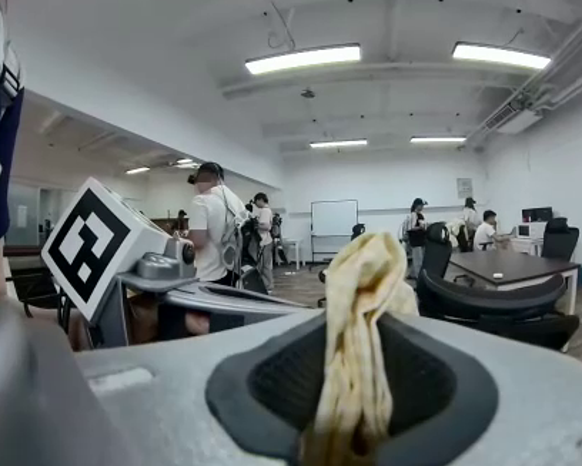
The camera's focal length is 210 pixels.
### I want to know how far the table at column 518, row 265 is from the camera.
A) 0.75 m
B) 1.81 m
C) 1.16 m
C

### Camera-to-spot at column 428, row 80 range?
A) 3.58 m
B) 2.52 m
B

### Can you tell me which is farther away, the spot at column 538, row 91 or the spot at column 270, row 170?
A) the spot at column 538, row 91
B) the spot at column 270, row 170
B

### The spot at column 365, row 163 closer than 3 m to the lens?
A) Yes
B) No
B

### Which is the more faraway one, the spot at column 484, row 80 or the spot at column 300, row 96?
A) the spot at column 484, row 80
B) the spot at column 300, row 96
B

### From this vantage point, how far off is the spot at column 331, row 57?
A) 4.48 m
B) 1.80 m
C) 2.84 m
B

